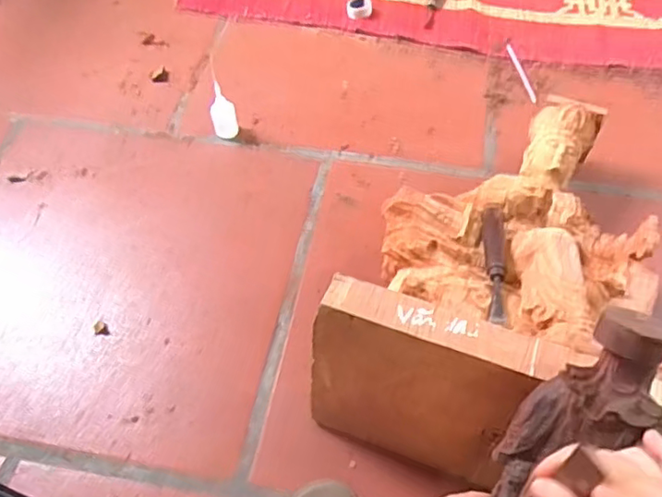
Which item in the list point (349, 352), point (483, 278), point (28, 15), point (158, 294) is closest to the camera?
point (349, 352)

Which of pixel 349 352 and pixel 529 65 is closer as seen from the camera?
pixel 349 352

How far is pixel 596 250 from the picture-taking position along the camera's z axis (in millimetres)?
734

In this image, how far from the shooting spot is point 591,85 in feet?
3.386

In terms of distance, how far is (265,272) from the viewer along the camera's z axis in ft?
2.672

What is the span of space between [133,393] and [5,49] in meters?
0.737

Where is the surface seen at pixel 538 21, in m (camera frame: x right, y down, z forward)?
(0.394, -0.430, 1.137)

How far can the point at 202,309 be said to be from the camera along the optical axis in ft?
2.558

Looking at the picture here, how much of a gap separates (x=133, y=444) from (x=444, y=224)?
43.0cm

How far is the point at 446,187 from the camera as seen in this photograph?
0.890 m

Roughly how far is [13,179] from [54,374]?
34.7cm

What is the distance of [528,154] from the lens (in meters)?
0.823

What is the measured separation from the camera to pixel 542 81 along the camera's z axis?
1036 mm

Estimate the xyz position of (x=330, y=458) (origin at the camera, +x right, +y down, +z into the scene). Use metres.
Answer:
(-0.001, 0.233, 0.665)

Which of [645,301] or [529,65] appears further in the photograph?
[529,65]

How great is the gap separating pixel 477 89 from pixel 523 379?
67.3cm

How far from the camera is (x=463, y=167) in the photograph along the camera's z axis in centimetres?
92.8

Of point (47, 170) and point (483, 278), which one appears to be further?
point (47, 170)

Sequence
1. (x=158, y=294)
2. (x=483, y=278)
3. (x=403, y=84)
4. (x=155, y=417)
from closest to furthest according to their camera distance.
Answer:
(x=483, y=278) < (x=155, y=417) < (x=158, y=294) < (x=403, y=84)

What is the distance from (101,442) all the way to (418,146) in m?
0.620

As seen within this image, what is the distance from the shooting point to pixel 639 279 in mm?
679

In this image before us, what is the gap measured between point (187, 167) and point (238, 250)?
19.2 centimetres

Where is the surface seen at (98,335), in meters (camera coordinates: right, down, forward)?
(-0.295, 0.110, 0.758)
